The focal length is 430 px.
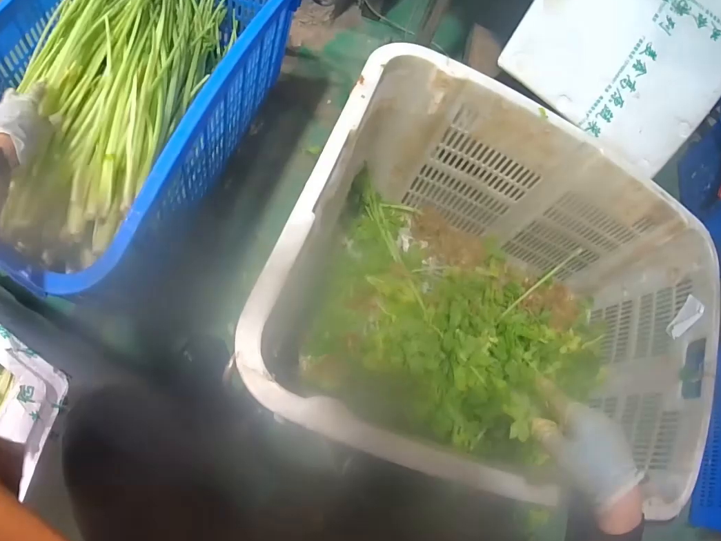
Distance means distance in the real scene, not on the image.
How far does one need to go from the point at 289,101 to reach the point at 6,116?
66.3 cm

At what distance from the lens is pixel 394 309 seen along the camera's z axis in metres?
0.735

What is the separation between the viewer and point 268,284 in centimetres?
37.2

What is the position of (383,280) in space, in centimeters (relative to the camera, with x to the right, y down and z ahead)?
(4.1, 1.8, 76.1)

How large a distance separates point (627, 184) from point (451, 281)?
0.359 m

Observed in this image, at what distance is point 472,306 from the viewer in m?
0.787

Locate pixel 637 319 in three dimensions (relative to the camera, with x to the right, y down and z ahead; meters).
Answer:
(0.545, 0.103, 0.698)

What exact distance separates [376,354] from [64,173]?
0.528 meters

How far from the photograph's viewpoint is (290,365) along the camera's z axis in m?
0.683

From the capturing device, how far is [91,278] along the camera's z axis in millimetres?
312

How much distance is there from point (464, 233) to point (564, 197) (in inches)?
8.37

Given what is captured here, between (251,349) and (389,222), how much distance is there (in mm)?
502

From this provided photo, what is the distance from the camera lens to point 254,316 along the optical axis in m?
0.363

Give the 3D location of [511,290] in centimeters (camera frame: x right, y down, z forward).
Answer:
(29.5, 4.1, 79.1)

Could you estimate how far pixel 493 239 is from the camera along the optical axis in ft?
2.648

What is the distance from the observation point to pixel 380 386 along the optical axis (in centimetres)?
66.8

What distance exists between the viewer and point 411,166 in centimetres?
71.4

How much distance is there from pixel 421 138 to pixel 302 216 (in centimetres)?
32.8
